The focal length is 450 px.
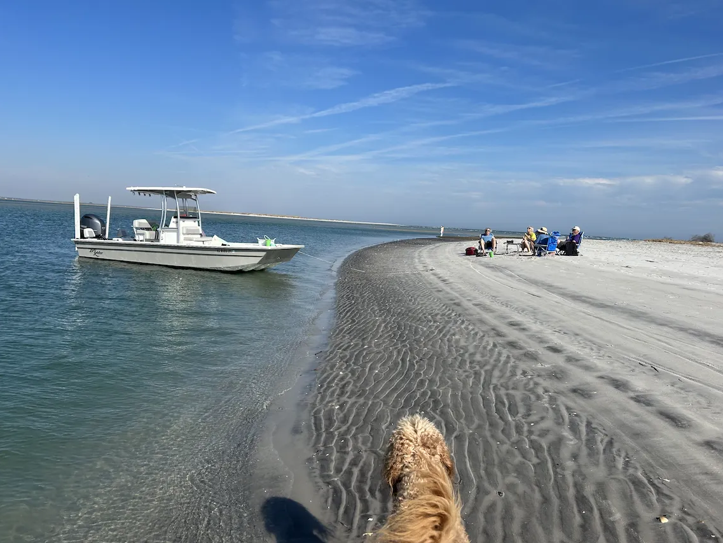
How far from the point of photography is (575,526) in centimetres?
365

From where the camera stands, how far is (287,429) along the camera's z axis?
593cm

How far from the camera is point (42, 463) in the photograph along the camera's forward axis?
16.2 feet

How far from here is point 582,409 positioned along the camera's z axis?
5.58 meters

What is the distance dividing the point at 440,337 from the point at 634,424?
481 centimetres

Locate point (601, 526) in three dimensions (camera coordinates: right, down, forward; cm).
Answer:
(192, 203, 361)

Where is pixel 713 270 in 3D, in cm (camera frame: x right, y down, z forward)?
(1323, -5, 1691)

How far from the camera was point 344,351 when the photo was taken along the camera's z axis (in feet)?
30.5

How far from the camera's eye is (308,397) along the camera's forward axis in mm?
6948

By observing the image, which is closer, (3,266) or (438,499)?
(438,499)

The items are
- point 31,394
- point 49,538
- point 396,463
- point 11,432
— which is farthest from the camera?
point 31,394

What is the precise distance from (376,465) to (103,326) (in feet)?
28.1

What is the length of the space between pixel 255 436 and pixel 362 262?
22.4 metres

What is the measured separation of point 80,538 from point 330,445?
255cm

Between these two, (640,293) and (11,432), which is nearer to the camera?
(11,432)

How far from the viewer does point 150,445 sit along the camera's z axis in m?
5.43

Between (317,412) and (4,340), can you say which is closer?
(317,412)

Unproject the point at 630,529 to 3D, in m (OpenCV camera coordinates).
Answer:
(2.11, 2.02, 3.54)

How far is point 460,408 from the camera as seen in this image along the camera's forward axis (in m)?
6.04

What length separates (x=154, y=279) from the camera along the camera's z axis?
58.9ft

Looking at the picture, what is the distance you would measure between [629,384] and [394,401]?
317 cm

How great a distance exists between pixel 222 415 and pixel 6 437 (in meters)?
2.53

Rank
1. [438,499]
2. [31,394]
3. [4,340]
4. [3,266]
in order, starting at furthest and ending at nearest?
[3,266], [4,340], [31,394], [438,499]
